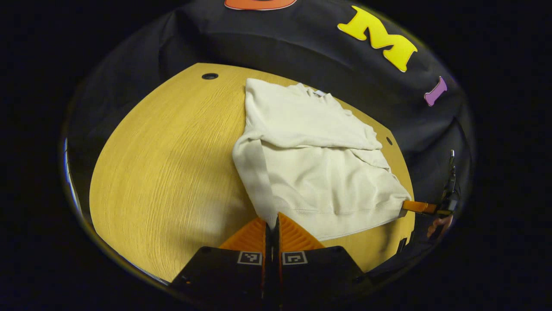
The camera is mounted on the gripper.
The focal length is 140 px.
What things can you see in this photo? A cream sweatshirt on a wooden table, robot grippers, and colourful letters on a dark cloth backdrop.
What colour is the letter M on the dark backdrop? Bright yellow
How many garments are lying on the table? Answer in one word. One
Could you tell me how far apart the spot at pixel 164,172 and the cream sweatshirt at pixel 315,160 really are? 26.5cm
